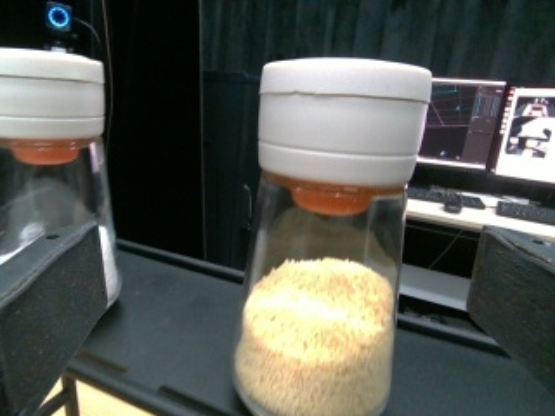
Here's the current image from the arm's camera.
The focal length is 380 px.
Operator: Check whether the point at (155, 266) lies at a greater depth than the lid at (344, 118).
1) Yes
2) No
Robot: 1
Operator: Give the depth of the grain jar at (321, 286) relative to the camera.
1) 0.03 metres
2) 0.06 metres
3) 0.12 metres
4) 0.25 metres
Robot: 3
Operator: Work out how far the point at (208, 49) is from the camera's viewpoint.
1) 1.23 metres
2) 2.03 metres
Robot: 2
